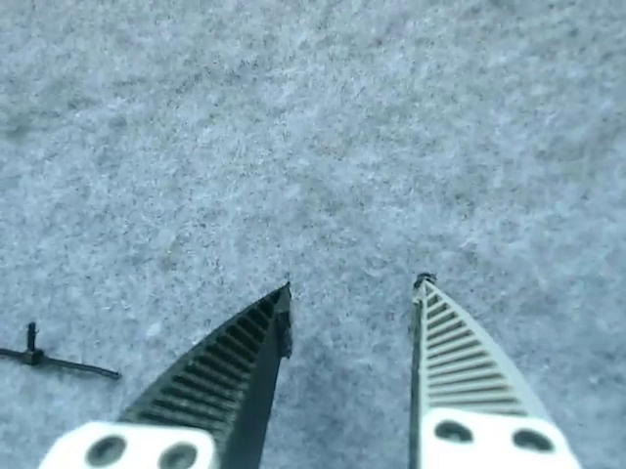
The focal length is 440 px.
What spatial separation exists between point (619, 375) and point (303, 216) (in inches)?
3.74

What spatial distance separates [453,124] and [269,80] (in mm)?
63

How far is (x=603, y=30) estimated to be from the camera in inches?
5.11

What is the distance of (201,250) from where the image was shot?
0.478 ft

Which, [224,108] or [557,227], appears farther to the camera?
[224,108]

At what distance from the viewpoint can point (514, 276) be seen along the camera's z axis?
0.123 m

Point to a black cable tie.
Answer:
(53,361)

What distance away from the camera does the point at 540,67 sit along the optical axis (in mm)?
132

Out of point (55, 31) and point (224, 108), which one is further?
point (55, 31)

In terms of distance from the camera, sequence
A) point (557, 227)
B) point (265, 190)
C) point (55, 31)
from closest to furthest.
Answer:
point (557, 227) → point (265, 190) → point (55, 31)

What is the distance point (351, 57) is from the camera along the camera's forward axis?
0.147m

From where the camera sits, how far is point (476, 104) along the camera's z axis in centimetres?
13.4

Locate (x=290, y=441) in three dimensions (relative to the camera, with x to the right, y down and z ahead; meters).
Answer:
(-0.006, 0.060, 0.128)

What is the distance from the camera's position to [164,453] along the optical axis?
0.071 m

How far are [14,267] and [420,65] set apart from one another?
0.522 feet

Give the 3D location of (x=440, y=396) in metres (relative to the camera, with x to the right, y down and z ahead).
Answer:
(0.025, 0.031, 0.085)

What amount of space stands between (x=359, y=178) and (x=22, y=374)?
5.25 inches

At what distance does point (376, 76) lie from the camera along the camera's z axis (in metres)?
0.143
